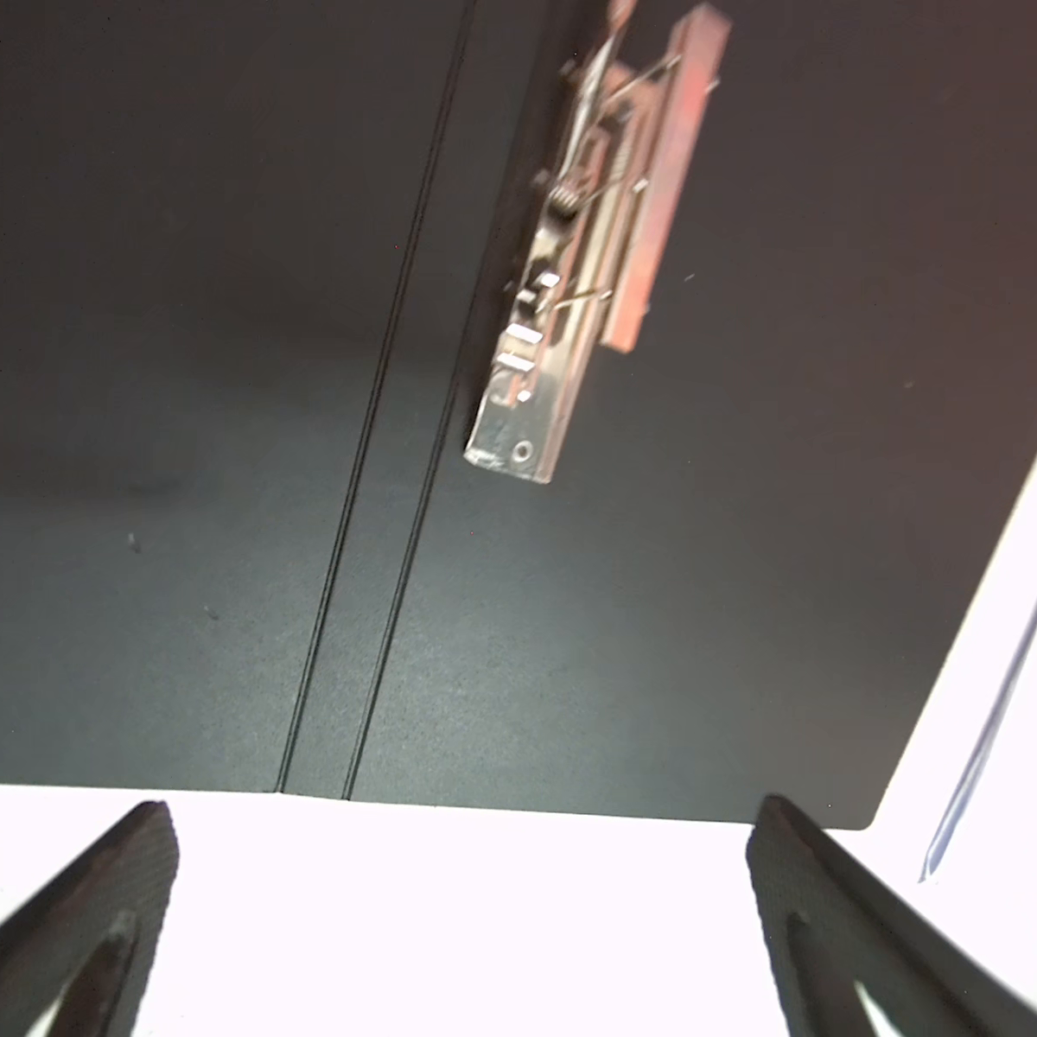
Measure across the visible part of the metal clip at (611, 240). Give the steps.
Real size ≈ 3.5 cm
Endpoints: (537, 219), (660, 255)
Apparent size = sqrt((660 - 537)^2 + (255 - 219)^2) = 128 px
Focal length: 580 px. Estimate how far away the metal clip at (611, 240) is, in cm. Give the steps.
Distance = focal length * real size / apparent size = 580 * 3.5 / 128 = 15.9 cm
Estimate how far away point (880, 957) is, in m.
0.067
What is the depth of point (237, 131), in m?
0.130
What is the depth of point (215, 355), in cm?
13.9
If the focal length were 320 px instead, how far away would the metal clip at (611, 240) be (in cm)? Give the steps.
Distance = focal length * real size / apparent size = 320 * 3.5 / 128 = 8.8 cm
